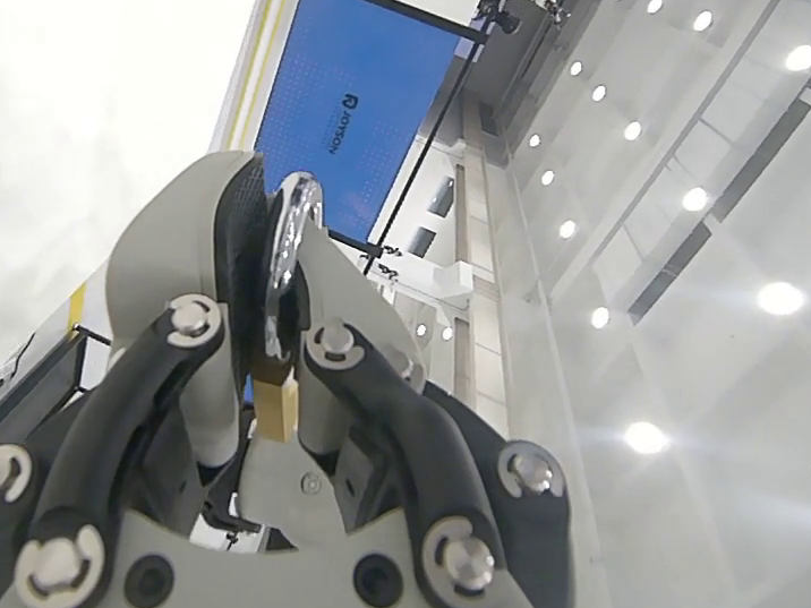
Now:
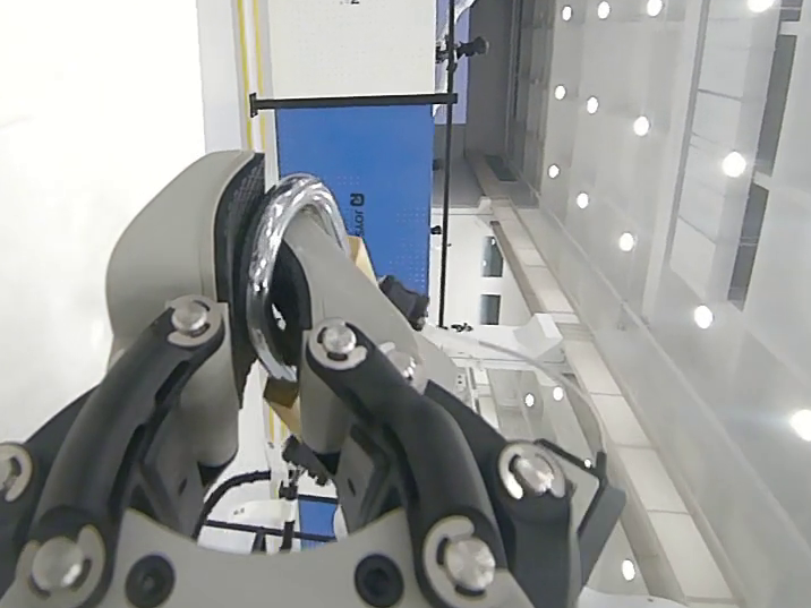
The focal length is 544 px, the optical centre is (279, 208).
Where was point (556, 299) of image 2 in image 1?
[483, 255]
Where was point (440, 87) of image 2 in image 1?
[475, 23]
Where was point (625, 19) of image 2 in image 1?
[670, 22]
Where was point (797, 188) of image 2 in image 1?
[737, 242]
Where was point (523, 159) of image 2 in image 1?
[512, 118]
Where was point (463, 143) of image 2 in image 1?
[466, 81]
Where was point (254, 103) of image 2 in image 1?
out of view
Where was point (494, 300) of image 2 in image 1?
[429, 235]
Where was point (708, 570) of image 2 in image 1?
hidden
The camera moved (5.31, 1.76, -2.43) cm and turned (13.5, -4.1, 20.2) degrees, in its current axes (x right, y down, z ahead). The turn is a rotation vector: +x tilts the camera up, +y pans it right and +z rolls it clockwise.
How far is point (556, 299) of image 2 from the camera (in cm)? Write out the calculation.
In image 1: (483, 255)
Lens distortion: small
Corrected for the turn = (483, 255) rotated by (-13.5, 4.1, -20.2) degrees = (563, 303)
Disparity in x = 563 − 556 = 7 px, too small to triangulate
Depth by eye ≈ 662.7 cm
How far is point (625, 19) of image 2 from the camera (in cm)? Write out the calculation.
In image 1: (670, 22)
Lens distortion: too large to triangulate
Depth by eye ≈ 595.6 cm
